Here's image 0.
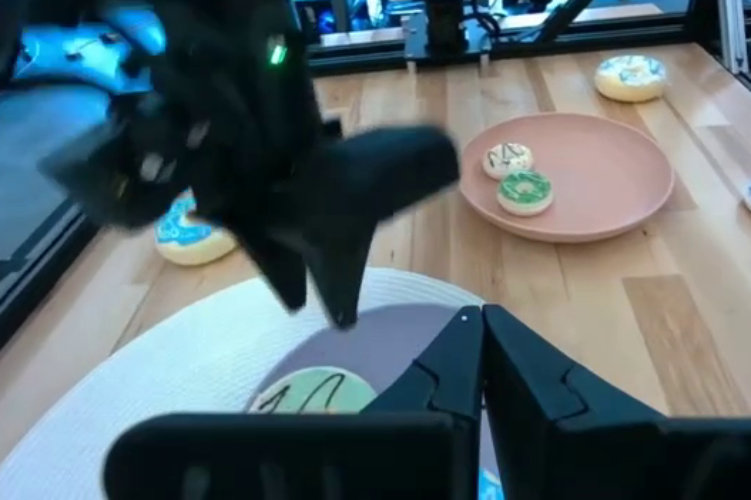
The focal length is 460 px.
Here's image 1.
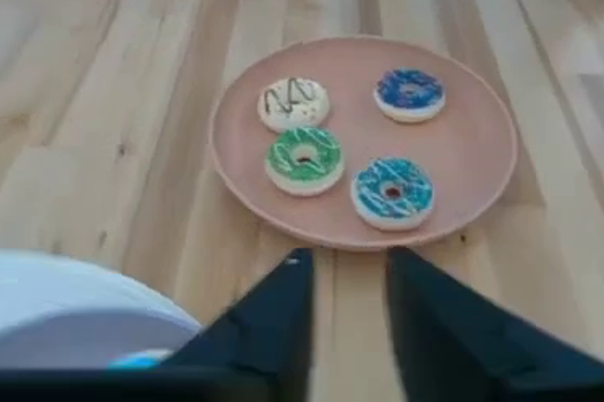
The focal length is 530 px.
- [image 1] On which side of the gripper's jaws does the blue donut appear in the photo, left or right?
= right
